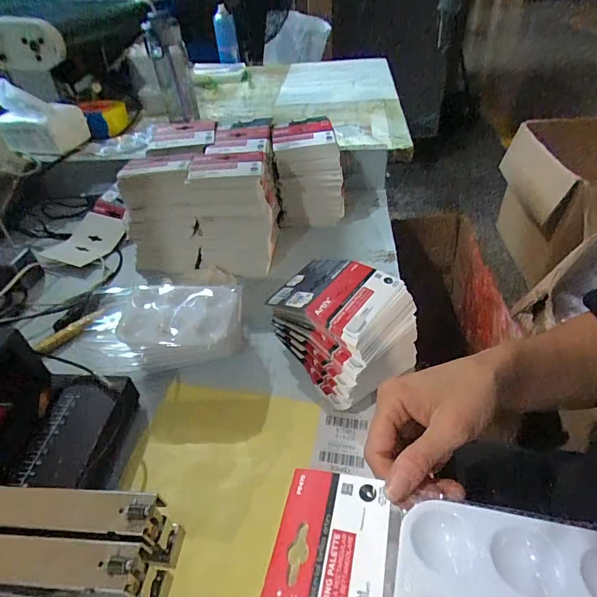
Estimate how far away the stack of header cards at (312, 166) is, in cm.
70.2
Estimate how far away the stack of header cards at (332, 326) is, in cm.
46.8
